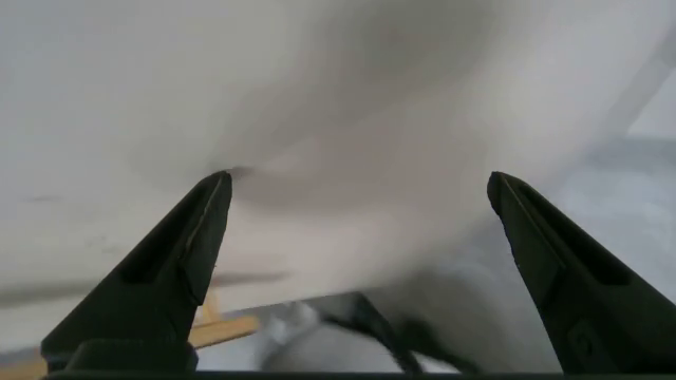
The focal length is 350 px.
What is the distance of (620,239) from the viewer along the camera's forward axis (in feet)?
1.909

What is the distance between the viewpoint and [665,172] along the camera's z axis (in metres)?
0.565

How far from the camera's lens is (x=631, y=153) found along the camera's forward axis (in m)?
0.594

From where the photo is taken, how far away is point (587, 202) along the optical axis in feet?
2.012

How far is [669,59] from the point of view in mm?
318

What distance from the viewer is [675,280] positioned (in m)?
0.541

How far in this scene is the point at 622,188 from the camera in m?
0.590
